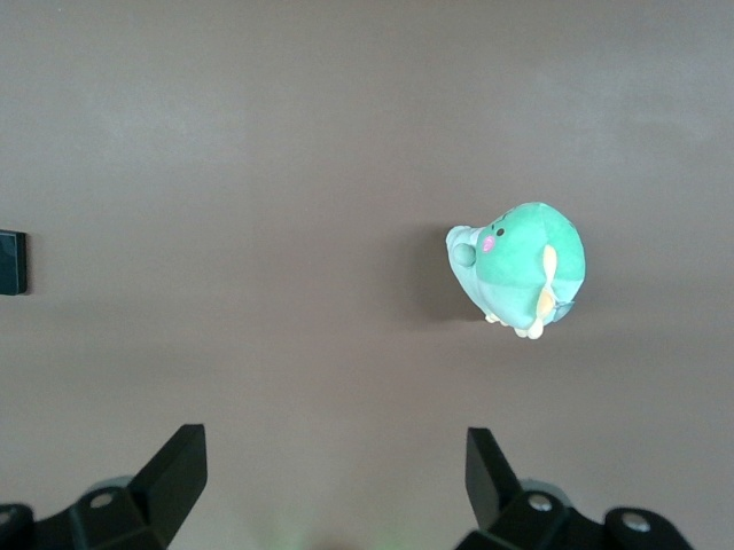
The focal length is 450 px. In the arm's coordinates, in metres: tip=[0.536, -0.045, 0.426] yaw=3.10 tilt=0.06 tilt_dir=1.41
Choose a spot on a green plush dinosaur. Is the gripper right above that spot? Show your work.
Green plush dinosaur: at (523, 265)
Where the gripper would land: (360, 265)
Error right in the image ≈ 0.154 m
Error up in the image ≈ 0.025 m
Image right, in the arm's axes = (cos(yaw), sin(yaw)) = (cos(3.10), sin(3.10)) = (-0.999, 0.042)
Image up, in the arm's axes = (-sin(yaw), cos(yaw)) = (-0.042, -0.999)
Move = error right * image right + error up * image up = 0.154 * (-0.999, 0.042) + 0.025 * (-0.042, -0.999) = (-0.155, -0.019) m
Target = tip + move = (0.536, -0.045) + (-0.155, -0.019) = (0.381, -0.064) m
Length of the move = sqrt((-0.155)^2 + (-0.019)^2) = 0.156 m
Lined up (within 0.02 m)? 0.156 >= 0.02, so no
